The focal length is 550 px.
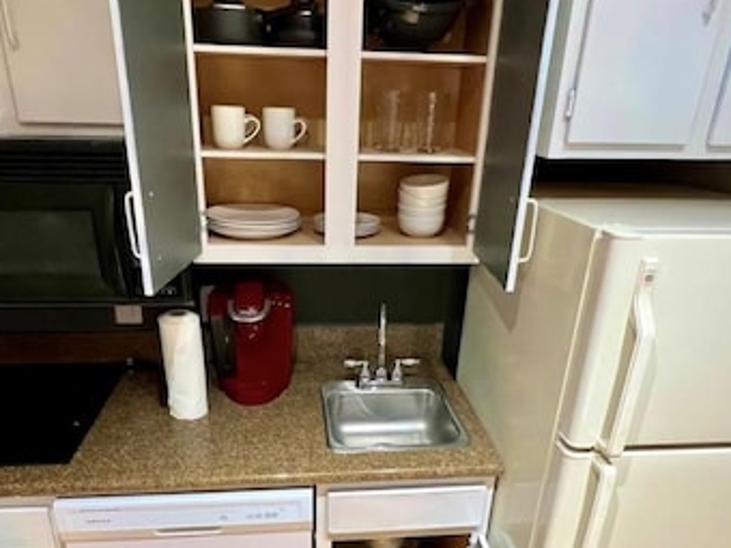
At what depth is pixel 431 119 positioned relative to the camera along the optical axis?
1636mm

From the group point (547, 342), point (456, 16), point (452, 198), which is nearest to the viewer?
point (547, 342)

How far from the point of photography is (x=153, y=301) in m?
1.56

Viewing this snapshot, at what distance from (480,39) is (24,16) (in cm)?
105

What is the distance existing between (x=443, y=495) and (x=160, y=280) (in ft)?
2.86

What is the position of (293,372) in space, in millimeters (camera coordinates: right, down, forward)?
(-240, 334, 1781)

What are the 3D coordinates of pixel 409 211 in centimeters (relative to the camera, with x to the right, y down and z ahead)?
(11, -16, 153)

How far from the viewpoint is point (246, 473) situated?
1.27 m

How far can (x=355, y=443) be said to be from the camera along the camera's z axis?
1.58 m

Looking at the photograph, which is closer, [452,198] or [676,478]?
[676,478]

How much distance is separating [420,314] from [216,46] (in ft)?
3.31

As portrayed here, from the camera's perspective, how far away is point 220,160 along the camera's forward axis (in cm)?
162

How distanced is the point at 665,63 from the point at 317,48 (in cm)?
76

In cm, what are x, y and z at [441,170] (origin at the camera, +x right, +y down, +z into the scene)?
(22, -29, 169)

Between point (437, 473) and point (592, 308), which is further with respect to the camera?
point (437, 473)

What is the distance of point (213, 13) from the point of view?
134 cm

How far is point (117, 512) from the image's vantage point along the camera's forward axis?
4.03ft

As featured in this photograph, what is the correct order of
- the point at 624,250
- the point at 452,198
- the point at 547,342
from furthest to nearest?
the point at 452,198
the point at 547,342
the point at 624,250

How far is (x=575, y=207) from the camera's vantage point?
1252 millimetres

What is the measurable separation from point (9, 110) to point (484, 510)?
4.97 feet

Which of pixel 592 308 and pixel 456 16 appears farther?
pixel 456 16

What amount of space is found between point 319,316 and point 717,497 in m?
1.19

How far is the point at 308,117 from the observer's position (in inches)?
64.0
